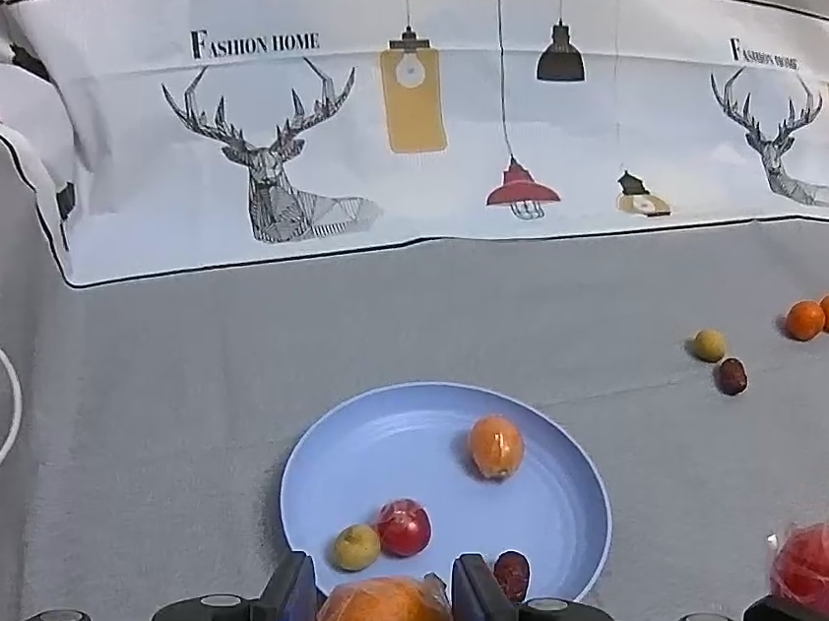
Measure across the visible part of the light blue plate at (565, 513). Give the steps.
Actual size ≈ 20.0 cm
Opposite edges: (280, 484), (607, 493)
Size in pixels = sqrt((607 - 280)^2 + (493 - 484)^2) = 327 px
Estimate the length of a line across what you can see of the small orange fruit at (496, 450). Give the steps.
Actual size ≈ 4.2 cm
Opposite edges: (480, 417), (509, 476)
Size in pixels = sqrt((509 - 480)^2 + (476 - 417)^2) = 66 px
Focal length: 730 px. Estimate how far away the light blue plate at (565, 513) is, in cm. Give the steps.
Depth = focal length * actual size / size in pixels = 730 * 20.0 / 327 = 44.6 cm
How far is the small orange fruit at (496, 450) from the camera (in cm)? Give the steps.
Depth = focal length * actual size / size in pixels = 730 * 4.2 / 66 = 46.5 cm
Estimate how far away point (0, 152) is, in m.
0.47
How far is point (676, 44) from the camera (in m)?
0.72
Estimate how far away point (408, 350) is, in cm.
55.6
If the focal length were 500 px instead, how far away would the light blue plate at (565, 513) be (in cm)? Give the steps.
Depth = focal length * actual size / size in pixels = 500 * 20.0 / 327 = 30.6 cm
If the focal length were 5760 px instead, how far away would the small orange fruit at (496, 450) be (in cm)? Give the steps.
Depth = focal length * actual size / size in pixels = 5760 * 4.2 / 66 = 366.5 cm
